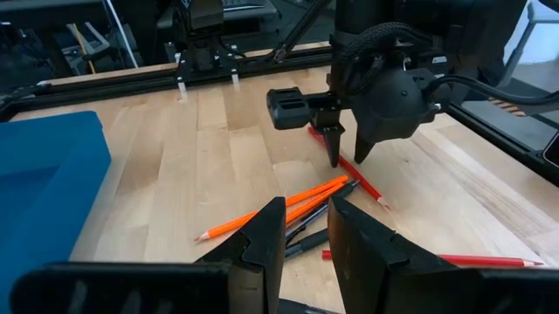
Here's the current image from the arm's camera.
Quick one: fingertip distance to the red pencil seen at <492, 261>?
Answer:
20.9 centimetres.
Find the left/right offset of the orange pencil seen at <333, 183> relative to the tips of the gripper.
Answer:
Right: 4.5 centimetres.
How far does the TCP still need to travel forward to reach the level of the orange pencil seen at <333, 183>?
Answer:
18.4 centimetres.
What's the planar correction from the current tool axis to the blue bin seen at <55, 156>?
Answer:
Left: 31.5 centimetres, down: 6.8 centimetres.
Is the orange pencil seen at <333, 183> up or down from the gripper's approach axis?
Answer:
Down.
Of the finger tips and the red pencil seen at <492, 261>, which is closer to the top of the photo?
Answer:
The finger tips.
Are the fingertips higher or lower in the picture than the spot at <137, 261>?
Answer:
Higher.
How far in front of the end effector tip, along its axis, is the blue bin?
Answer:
25.6 centimetres.
